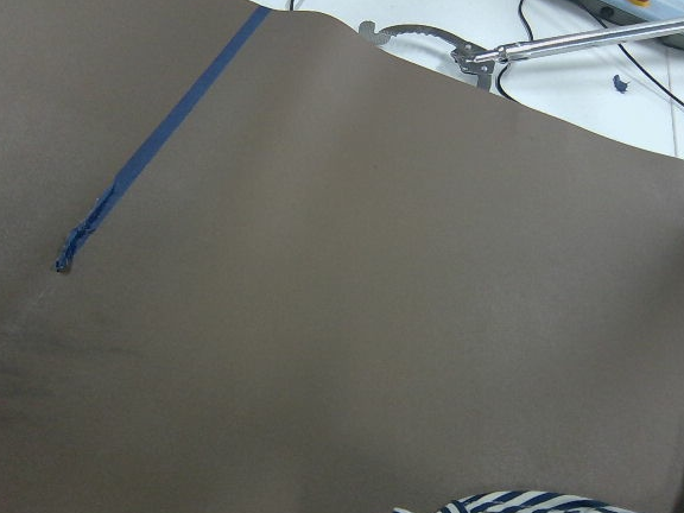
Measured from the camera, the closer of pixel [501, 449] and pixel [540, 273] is pixel [501, 449].
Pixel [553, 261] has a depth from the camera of 32 centimetres.
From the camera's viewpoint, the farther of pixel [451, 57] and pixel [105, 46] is pixel [451, 57].
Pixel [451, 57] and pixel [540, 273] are 36 centimetres apart.
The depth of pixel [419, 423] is 25 centimetres.
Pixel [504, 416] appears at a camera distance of 26 centimetres.
